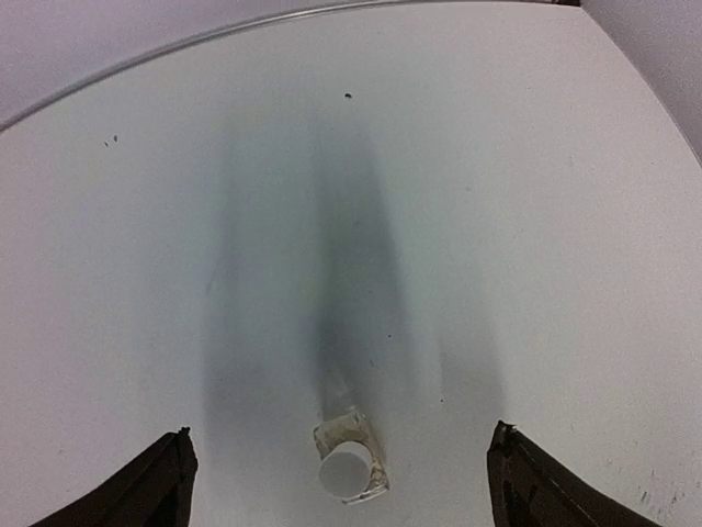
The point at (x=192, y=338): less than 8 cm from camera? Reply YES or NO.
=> NO
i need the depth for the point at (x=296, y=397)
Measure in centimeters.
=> It's about 17.2 cm away.
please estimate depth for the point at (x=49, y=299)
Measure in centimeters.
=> 20.6 cm from the camera.
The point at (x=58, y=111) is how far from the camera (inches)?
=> The depth is 11.4 in.
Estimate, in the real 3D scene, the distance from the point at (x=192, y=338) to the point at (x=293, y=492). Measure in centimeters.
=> About 9.4 cm apart.
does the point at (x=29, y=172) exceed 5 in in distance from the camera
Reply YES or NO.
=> YES
